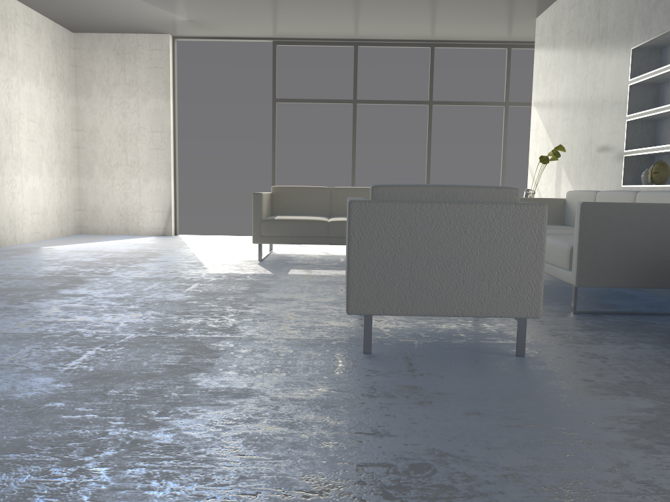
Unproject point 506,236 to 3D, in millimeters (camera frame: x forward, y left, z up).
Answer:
(2177, -644, 53)

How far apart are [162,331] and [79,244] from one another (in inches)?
165

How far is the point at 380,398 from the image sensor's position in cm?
177

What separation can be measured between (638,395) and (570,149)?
3840mm

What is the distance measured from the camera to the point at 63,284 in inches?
145

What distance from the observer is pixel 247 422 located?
1.57 metres

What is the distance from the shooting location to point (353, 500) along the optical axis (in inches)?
46.8

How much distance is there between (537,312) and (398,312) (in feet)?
1.73

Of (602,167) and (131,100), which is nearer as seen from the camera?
(602,167)

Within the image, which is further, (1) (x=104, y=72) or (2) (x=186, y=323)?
(1) (x=104, y=72)

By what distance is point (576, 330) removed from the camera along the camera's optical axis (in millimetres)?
2695

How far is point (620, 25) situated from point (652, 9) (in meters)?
0.46

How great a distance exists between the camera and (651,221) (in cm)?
295

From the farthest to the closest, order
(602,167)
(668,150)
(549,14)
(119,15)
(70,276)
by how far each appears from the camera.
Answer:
1. (119,15)
2. (549,14)
3. (602,167)
4. (70,276)
5. (668,150)

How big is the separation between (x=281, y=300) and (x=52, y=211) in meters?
4.62

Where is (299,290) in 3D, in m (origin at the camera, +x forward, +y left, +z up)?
(3.62, 0.22, -0.25)

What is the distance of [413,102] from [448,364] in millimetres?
5735

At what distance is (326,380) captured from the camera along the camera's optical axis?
193 cm

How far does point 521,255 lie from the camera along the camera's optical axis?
2185mm

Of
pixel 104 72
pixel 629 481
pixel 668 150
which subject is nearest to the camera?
pixel 629 481

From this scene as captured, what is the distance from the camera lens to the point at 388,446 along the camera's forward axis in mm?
1443

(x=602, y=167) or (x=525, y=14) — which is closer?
(x=602, y=167)

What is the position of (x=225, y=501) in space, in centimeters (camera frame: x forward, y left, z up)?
(118, 22, -51)
